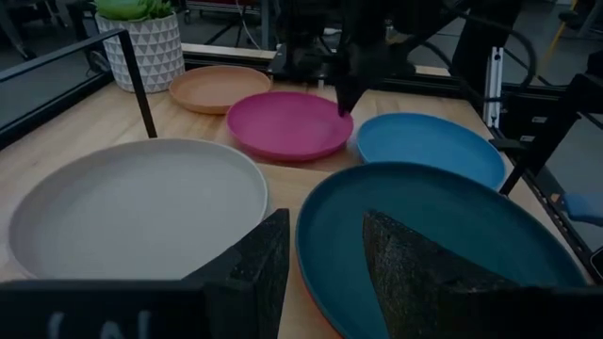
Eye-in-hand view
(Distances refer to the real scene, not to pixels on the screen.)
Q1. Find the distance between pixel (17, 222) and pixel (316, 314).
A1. 22.9 centimeters

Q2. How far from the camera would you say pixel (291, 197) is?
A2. 31.6 centimeters

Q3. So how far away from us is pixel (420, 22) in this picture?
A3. 34.5 centimeters

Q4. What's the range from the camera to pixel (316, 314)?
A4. 22.1 centimeters

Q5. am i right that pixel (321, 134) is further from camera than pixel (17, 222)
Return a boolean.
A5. True

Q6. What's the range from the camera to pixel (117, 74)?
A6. 57.4 centimeters

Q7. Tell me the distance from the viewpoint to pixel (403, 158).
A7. 44.7 centimeters

